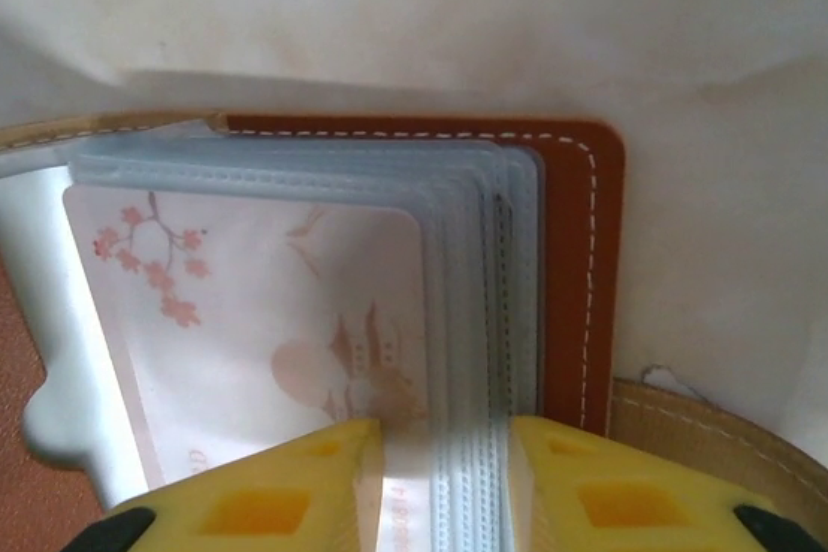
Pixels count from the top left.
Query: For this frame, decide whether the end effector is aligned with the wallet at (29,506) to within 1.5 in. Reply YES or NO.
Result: NO
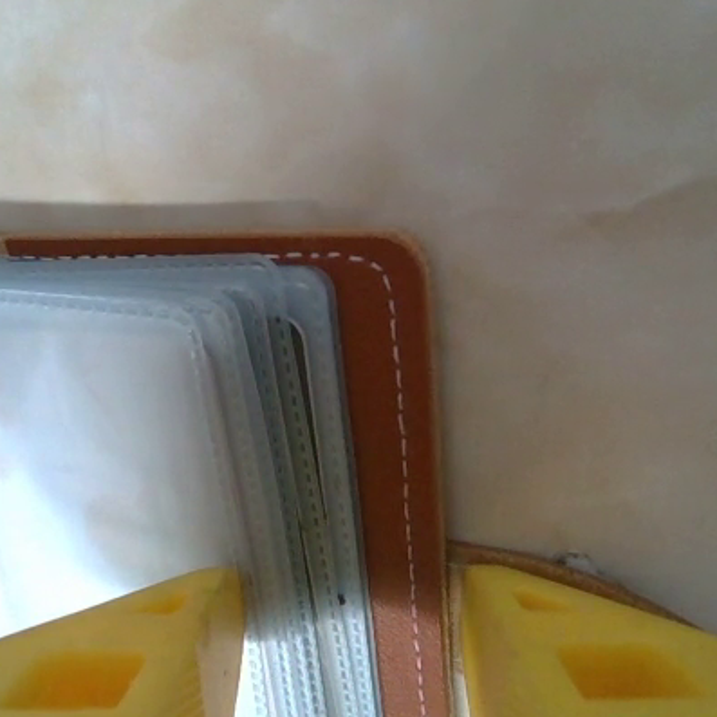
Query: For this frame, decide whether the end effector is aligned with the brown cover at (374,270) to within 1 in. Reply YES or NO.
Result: NO
